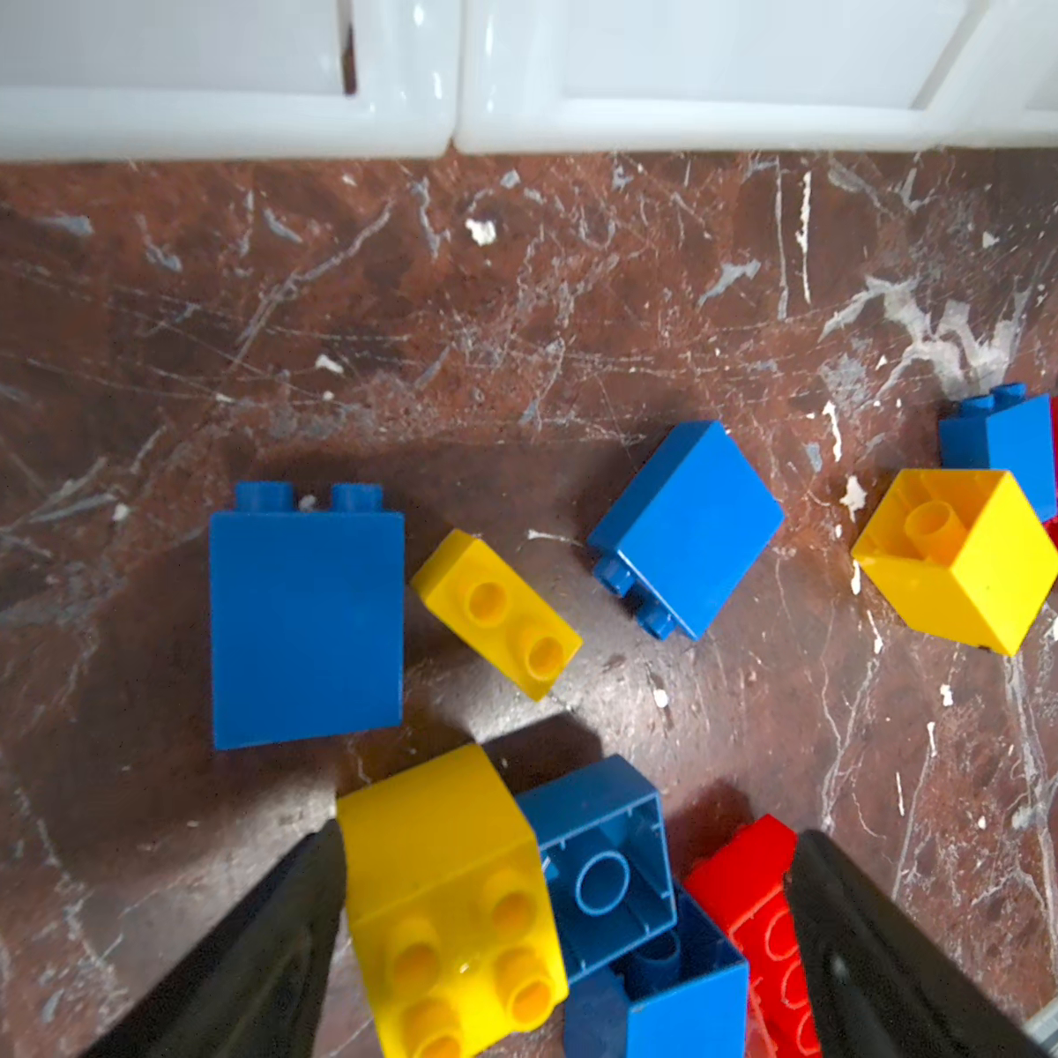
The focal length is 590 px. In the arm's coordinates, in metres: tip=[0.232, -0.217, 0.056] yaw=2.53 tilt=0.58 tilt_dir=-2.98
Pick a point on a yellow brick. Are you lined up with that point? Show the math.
Yellow brick: pixel (447, 897)
Where the gripper would land: (535, 822)
Error right in the image ~ -0.017 m
Error up in the image ~ -0.005 m
Image right, in the arm's axes = (cos(yaw), sin(yaw)) = (cos(2.53), sin(2.53)) = (-0.819, 0.574)
Image up, in the arm's axes = (-sin(yaw), cos(yaw)) = (-0.574, -0.819)
Move = error right * image right + error up * image up = -0.017 * (-0.819, 0.574) + (-0.005) * (-0.574, -0.819) = (0.017, -0.006) m
New position = tip + move = (0.232, -0.217) + (0.017, -0.006) = (0.249, -0.223) m
Distance to move = sqrt(0.017**2 + (-0.006)**2) = 0.018 m
Lined up (within 0.02 m)? 0.018 < 0.02, so yes
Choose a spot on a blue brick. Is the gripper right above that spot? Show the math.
Blue brick: pixel (594, 813)
Where the gripper would land: (535, 822)
Error right in the image ~ 0.019 m
Error up in the image ~ -0.008 m
Image right, in the arm's axes = (cos(yaw), sin(yaw)) = (cos(2.53), sin(2.53)) = (-0.819, 0.574)
Image up, in the arm's axes = (-sin(yaw), cos(yaw)) = (-0.574, -0.819)
Move = error right * image right + error up * image up = 0.019 * (-0.819, 0.574) + (-0.008) * (-0.574, -0.819) = (-0.011, 0.017) m
New position = tip + move = (0.232, -0.217) + (-0.011, 0.017) = (0.221, -0.200) m
Distance to move = sqrt((-0.011)**2 + 0.017**2) = 0.02025 m
Lined up (within 0.02 m)? 0.02025 >= 0.02, so no
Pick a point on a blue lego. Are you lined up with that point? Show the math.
Blue lego: pixel (306, 570)
Where the gripper would land: (535, 822)
Error right in the image ~ -0.035 m
Error up in the image ~ 0.043 m
Image right, in the arm's axes = (cos(yaw), sin(yaw)) = (cos(2.53), sin(2.53)) = (-0.819, 0.574)
Image up, in the arm's axes = (-sin(yaw), cos(yaw)) = (-0.574, -0.819)
Move = error right * image right + error up * image up = -0.035 * (-0.819, 0.574) + 0.043 * (-0.574, -0.819) = (0.004, -0.055) m
New position = tip + move = (0.232, -0.217) + (0.004, -0.055) = (0.236, -0.272) m
Distance to move = sqrt(0.004**2 + (-0.055)**2) = 0.055 m
Lined up (within 0.02 m)? 0.055 >= 0.02, so no
